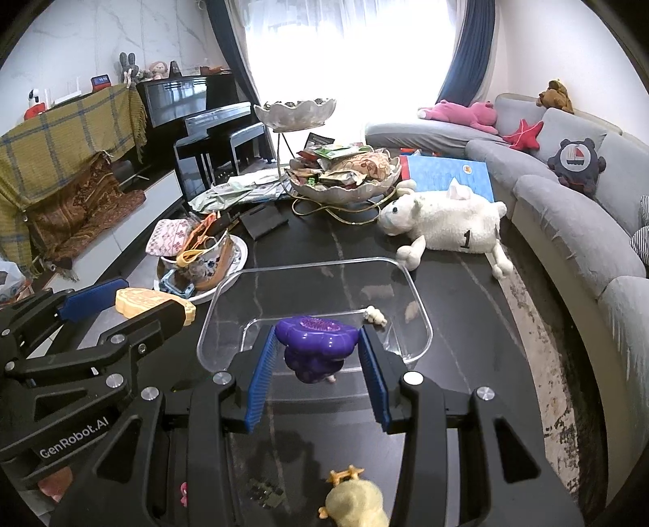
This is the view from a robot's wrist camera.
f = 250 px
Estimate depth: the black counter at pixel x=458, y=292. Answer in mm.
370 mm

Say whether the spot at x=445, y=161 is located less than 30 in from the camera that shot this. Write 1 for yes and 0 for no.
1

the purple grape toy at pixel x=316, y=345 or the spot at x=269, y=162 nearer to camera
The purple grape toy at pixel x=316, y=345

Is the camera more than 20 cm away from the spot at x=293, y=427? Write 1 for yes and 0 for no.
1

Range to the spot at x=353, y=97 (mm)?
2107 mm

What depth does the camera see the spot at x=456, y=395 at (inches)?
2.7 in

